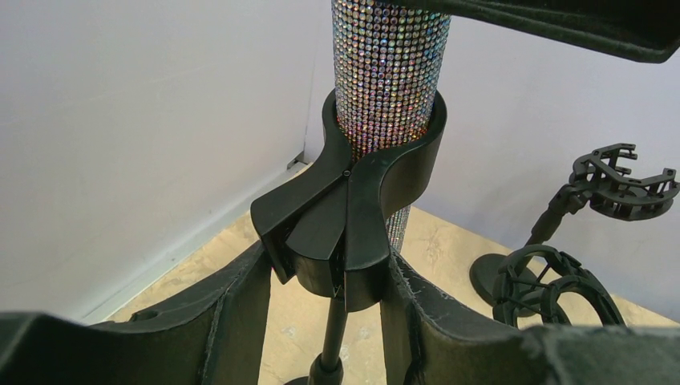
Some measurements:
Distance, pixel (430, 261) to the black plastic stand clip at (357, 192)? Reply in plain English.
Somewhere around 45.7 centimeters.
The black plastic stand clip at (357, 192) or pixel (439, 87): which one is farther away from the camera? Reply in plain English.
Pixel (439, 87), by depth.
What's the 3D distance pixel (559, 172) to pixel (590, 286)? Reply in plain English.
About 38.5 centimeters apart.
